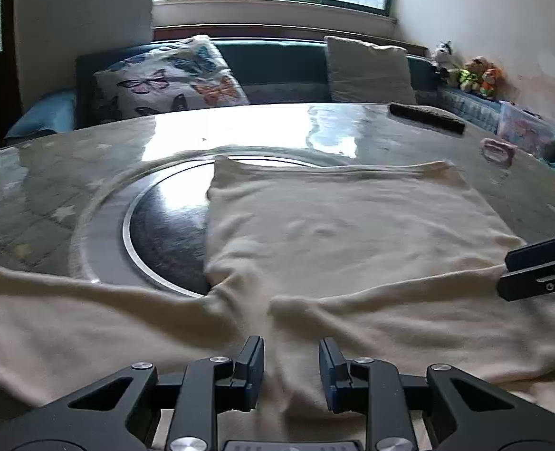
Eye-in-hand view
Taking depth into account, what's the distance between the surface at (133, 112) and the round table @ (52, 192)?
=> about 115.6 cm
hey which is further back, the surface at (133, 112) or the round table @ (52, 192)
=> the surface at (133, 112)
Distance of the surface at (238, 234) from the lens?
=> about 27.7 cm
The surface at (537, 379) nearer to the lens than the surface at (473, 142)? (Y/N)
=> Y
